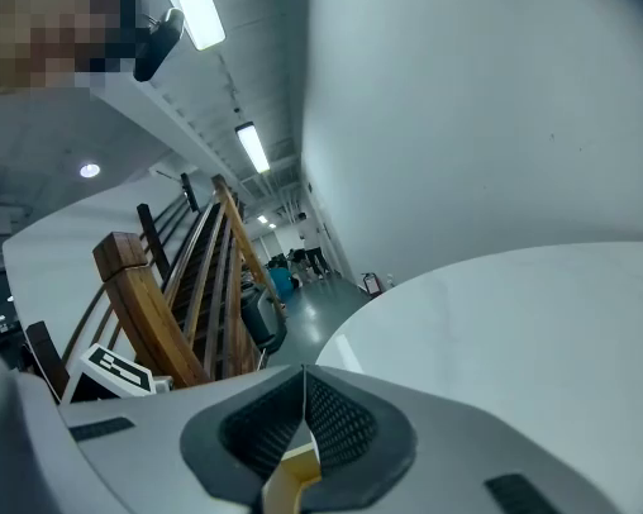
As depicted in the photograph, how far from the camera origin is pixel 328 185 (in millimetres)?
2003

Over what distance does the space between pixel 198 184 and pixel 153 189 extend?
170.3cm

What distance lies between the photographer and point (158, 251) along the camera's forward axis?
7.340ft

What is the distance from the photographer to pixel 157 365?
537mm

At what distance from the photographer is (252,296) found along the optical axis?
1.827 meters

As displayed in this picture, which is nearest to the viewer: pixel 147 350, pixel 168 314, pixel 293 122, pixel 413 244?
pixel 147 350

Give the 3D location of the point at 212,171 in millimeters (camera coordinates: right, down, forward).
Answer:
(-1365, -1109, 2140)

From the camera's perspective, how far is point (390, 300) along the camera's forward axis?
0.407 metres

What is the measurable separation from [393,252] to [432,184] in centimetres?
63.8

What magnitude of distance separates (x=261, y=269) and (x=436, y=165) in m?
2.247

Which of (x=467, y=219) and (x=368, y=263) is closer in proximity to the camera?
(x=467, y=219)

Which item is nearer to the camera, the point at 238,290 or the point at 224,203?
the point at 238,290

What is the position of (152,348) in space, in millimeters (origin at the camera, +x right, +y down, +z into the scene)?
(-642, 338, 528)

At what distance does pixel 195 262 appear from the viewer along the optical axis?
4.156 feet

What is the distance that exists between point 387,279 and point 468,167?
1148 millimetres

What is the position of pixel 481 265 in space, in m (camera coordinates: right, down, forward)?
(0.354, 0.011, 0.359)

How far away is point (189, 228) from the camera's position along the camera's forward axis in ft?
10.995

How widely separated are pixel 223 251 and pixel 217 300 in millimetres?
610

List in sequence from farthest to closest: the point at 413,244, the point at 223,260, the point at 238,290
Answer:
the point at 238,290 → the point at 223,260 → the point at 413,244

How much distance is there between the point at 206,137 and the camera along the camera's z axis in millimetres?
1767

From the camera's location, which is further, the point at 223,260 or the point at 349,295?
the point at 349,295

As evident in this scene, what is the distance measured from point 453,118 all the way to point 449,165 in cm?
15.3

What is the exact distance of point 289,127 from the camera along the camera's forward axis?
229.6 cm
